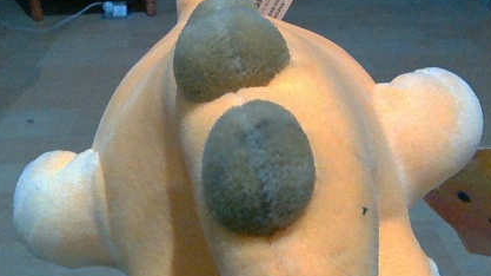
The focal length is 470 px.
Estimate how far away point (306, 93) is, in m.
0.081
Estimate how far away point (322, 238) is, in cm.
6.7
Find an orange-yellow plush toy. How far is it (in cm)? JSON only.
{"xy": [265, 186], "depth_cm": 6.6}
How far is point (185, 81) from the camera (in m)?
0.079
